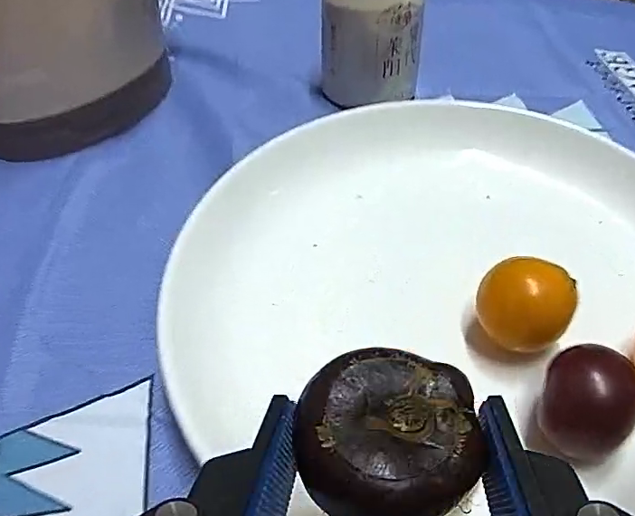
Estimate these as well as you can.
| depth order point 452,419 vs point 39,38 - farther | Point 39,38 |
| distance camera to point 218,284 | 223 mm |
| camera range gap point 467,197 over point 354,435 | 177 mm |
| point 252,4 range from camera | 478 mm |
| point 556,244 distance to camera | 255 mm |
